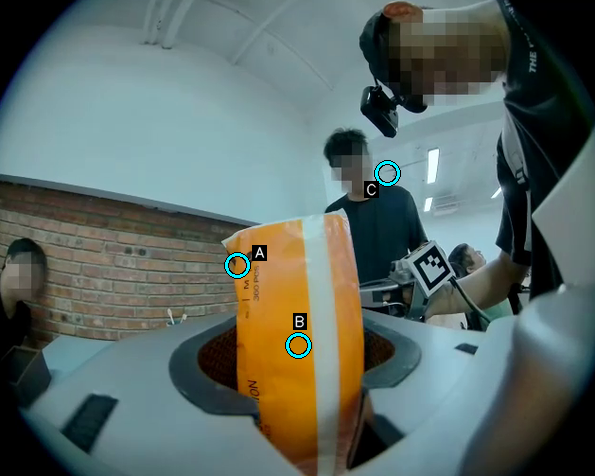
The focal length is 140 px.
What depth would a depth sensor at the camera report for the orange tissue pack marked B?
Around 68 millimetres.

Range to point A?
I'd say 94 millimetres.

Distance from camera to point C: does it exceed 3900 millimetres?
No.

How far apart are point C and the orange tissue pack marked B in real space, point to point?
Looks like 3685 millimetres.

